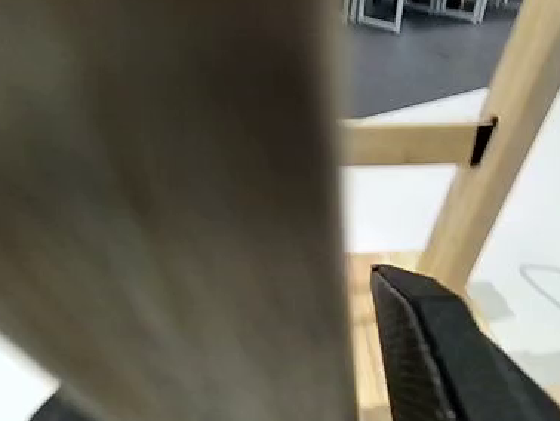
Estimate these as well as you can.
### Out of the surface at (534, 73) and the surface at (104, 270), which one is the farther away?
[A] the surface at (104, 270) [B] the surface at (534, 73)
B

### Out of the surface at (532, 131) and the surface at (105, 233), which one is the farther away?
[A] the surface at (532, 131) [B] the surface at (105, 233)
A

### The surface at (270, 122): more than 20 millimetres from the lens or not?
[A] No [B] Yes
B

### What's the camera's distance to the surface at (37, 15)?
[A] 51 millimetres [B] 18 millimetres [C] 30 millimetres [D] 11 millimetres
C

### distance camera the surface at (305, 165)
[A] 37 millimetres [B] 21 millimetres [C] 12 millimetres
A

